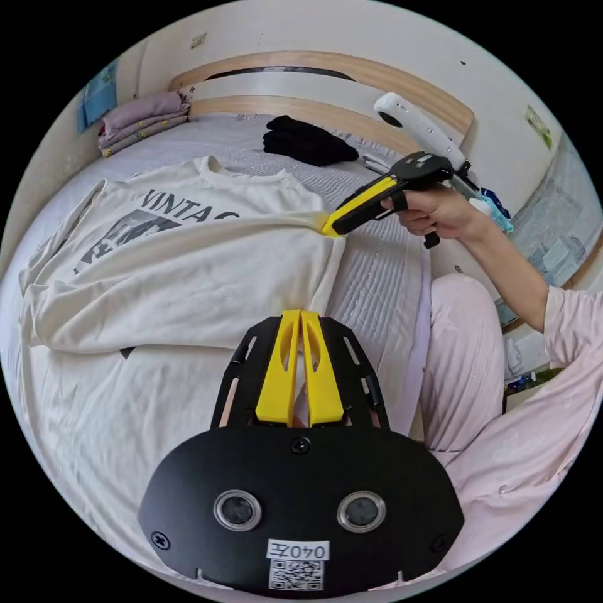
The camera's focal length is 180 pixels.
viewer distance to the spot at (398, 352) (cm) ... 18.6
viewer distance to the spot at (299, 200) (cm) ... 26.1
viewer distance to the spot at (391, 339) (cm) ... 19.0
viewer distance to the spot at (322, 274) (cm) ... 19.0
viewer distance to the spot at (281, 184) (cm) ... 27.4
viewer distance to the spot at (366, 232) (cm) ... 27.0
